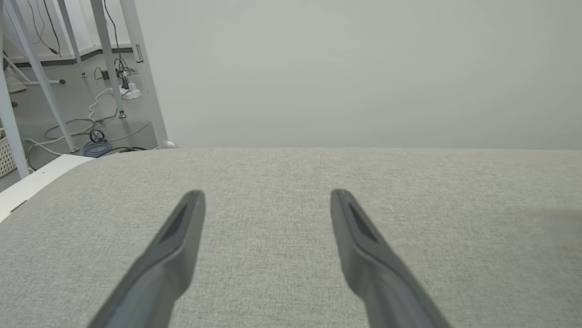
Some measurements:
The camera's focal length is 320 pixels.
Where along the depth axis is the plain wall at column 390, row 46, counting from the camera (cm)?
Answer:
about 57.5 centimeters
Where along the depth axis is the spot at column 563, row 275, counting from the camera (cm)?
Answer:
about 23.1 centimeters
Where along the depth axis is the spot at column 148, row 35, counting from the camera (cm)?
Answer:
about 58.5 centimeters
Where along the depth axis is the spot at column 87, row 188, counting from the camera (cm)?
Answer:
about 35.3 centimeters
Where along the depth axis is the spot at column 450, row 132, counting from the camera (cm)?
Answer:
about 65.3 centimeters
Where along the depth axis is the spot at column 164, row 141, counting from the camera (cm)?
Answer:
about 71.2 centimeters
